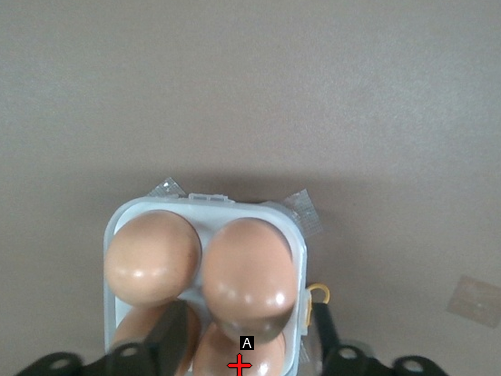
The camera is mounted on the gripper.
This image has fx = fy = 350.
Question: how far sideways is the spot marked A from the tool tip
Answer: 0.4 centimeters left to line up with the spot marked A.

